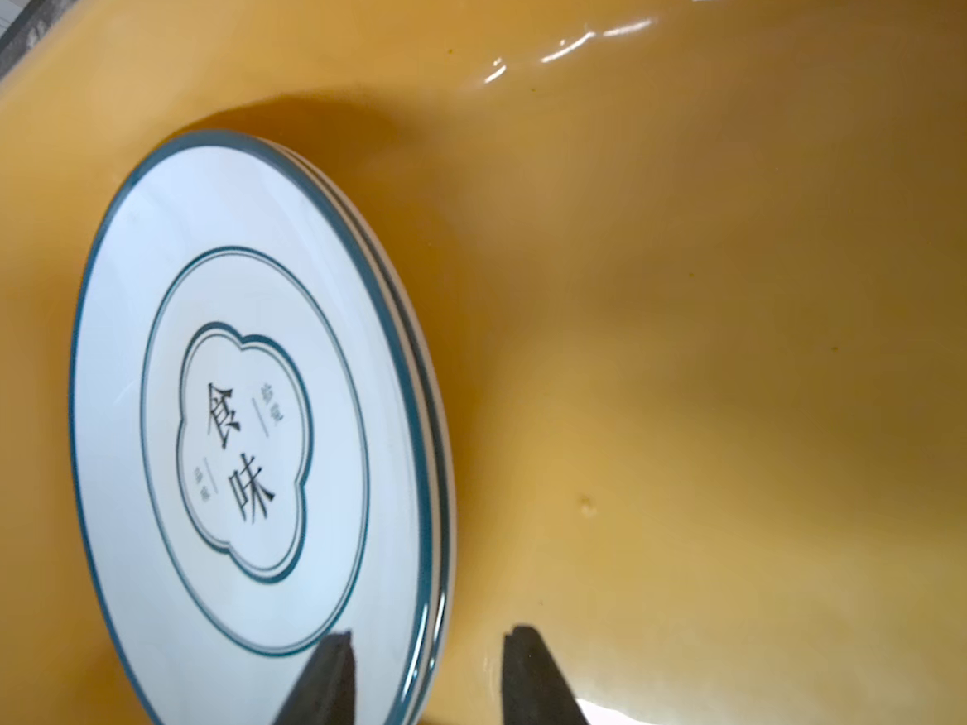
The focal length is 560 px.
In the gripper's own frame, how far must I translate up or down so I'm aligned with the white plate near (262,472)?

3.2 centimeters down

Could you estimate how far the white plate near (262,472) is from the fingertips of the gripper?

10.6 centimeters

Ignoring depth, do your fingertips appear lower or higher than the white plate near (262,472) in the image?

lower

